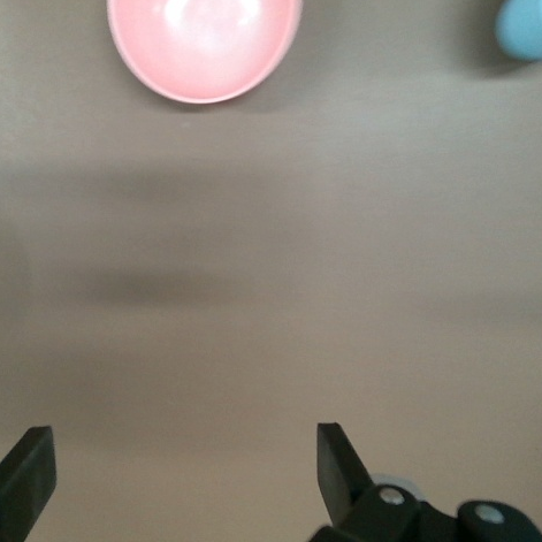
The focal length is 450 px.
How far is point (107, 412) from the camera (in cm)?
47.6
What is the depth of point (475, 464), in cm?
43.9
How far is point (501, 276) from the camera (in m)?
0.39
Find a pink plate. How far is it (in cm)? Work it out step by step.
Location: (199, 46)
Edges: (116, 46), (288, 46)
Apparent span = 288 - 116 = 172 px
True span ≈ 12.6 cm
Distance = focal length * true span / apparent span = 450 * 12.6 / 172 = 33.0 cm
